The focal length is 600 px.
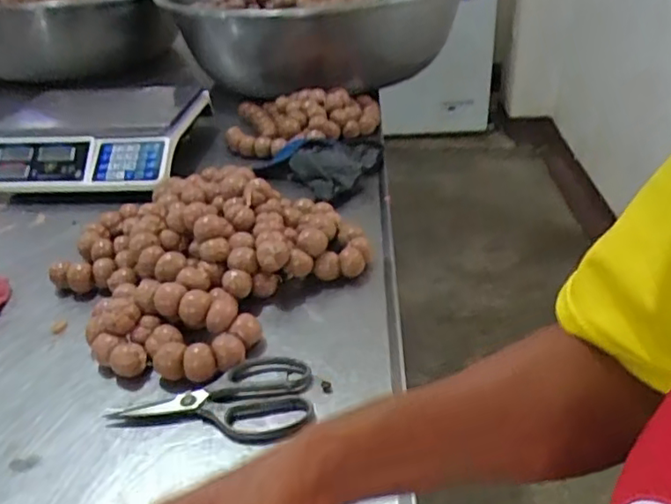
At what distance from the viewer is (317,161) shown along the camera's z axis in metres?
0.961

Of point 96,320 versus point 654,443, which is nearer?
point 654,443

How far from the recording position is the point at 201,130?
1154 mm

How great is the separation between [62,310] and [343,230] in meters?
0.372

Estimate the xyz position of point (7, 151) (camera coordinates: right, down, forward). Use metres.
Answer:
(-0.514, -0.158, 0.938)

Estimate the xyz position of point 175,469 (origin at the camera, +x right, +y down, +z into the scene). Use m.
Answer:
(-0.146, 0.198, 0.545)

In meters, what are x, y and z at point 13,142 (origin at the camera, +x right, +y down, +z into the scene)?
(-0.503, -0.171, 0.936)

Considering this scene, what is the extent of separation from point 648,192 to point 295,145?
727mm

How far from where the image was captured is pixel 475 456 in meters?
0.345

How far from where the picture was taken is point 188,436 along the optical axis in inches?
22.40

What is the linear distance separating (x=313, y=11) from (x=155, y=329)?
27.50 inches

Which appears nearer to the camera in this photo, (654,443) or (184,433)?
(654,443)

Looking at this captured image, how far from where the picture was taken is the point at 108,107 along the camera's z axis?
44.58 inches

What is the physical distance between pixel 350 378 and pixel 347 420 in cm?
28.1

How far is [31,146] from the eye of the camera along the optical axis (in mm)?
931

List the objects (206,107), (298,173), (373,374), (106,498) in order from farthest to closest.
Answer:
(206,107) > (298,173) > (373,374) > (106,498)

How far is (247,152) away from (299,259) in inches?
15.25

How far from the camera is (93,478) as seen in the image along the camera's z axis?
21.34 inches

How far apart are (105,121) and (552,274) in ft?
4.949

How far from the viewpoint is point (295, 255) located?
737mm

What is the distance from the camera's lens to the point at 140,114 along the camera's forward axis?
115.6 centimetres

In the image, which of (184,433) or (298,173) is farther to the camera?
(298,173)

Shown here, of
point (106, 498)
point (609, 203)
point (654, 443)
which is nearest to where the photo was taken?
point (654, 443)
